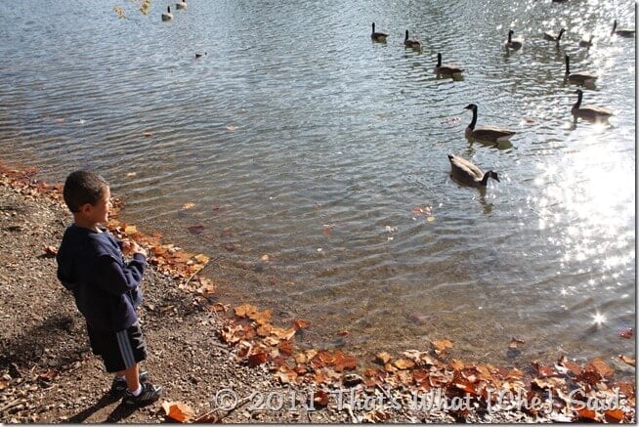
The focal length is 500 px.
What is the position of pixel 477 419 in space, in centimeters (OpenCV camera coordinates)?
(146, 191, 461)

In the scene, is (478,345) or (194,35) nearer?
(478,345)

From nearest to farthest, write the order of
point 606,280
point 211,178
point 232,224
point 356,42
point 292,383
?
point 292,383
point 606,280
point 232,224
point 211,178
point 356,42

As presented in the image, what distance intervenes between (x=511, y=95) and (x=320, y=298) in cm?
1020

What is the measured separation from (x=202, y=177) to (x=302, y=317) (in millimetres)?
4793

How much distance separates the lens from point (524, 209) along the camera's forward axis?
856 cm

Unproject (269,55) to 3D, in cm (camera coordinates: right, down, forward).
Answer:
(-190, -597, 1880)

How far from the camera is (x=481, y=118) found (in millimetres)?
12727

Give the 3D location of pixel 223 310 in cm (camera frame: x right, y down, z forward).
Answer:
(-121, 122, 626)

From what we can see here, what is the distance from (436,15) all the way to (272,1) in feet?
37.4

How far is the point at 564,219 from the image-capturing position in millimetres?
8141

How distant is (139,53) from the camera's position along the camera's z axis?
20.0m

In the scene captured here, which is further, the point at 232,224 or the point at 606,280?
the point at 232,224

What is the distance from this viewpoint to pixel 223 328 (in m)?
5.76

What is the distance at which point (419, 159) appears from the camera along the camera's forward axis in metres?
10.5

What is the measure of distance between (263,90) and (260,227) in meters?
7.82

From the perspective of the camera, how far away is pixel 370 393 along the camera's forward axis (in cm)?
491

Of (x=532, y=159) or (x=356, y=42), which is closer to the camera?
(x=532, y=159)

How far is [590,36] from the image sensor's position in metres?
19.0

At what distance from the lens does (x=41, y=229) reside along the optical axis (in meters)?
7.44

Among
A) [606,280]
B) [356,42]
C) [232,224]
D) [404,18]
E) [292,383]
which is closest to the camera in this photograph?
[292,383]

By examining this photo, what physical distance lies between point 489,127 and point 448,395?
26.0 ft

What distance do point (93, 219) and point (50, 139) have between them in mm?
9980
